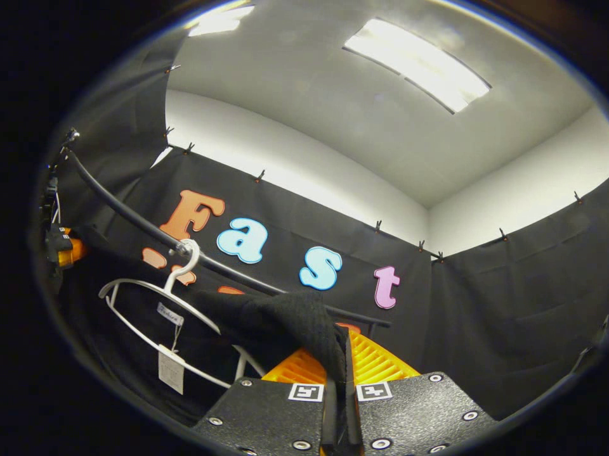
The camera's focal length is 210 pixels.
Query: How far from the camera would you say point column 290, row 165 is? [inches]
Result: 66.2
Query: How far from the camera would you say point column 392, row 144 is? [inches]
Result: 65.7
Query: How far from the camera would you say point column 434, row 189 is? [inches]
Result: 71.2
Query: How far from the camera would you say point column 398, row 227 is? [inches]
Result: 66.7
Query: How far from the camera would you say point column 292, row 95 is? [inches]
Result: 65.2
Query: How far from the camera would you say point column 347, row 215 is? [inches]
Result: 44.1
